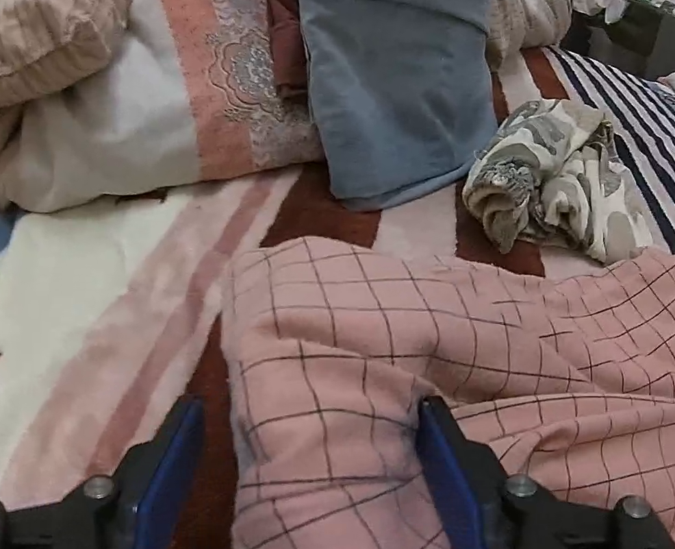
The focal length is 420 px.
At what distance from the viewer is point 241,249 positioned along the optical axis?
0.281m

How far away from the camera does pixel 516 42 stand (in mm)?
700

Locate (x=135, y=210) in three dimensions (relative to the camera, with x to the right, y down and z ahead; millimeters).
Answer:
(-158, -52, 302)

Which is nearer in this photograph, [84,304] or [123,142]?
[84,304]

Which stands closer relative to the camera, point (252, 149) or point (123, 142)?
point (123, 142)

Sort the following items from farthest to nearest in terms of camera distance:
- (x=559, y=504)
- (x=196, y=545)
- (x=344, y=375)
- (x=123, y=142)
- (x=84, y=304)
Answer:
1. (x=123, y=142)
2. (x=84, y=304)
3. (x=196, y=545)
4. (x=344, y=375)
5. (x=559, y=504)

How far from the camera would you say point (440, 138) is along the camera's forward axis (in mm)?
355

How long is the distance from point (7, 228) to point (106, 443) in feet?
0.748

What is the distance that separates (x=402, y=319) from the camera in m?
0.120

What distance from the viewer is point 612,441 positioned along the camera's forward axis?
0.118m

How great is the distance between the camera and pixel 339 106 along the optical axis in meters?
0.291

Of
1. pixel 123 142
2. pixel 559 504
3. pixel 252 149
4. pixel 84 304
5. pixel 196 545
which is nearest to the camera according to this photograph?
pixel 559 504

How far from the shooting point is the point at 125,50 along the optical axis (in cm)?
28.9

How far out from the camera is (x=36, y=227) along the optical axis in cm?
28.0

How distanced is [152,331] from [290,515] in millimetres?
182

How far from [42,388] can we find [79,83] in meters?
0.244

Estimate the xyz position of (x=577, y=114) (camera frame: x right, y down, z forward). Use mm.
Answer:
(277, -185, 401)

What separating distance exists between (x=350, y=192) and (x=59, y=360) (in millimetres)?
236

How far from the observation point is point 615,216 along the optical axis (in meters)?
0.319

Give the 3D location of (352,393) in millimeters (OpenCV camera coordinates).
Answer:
(4, 28, 98)

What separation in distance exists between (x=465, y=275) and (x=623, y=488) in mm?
103

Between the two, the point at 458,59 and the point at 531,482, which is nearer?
the point at 531,482

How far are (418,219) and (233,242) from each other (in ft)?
0.464
